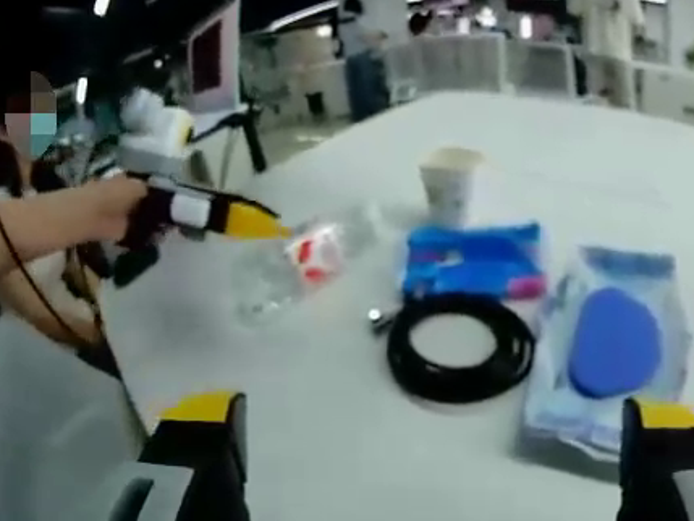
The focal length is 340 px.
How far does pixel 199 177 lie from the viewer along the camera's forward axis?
73.74 inches

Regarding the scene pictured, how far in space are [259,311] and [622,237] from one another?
40.5 cm

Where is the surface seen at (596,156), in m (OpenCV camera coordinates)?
(0.421, -0.184, 0.459)

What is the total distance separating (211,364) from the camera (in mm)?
303

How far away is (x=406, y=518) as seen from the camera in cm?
16.0

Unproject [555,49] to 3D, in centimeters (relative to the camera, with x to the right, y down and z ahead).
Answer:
(102.1, -112.3, 129.6)

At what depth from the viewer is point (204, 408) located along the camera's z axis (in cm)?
9.6

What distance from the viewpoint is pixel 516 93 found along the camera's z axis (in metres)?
1.630

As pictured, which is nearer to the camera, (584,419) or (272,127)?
(584,419)

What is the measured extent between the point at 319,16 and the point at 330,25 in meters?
0.322

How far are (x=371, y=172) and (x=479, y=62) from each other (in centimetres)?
121.0

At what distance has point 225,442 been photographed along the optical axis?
81 mm

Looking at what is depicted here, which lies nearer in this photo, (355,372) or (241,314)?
(355,372)

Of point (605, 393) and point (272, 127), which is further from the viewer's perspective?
point (272, 127)

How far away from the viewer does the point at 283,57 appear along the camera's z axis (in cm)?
508.9

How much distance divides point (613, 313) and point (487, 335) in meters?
0.108

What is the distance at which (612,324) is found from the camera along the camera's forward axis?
0.669ft
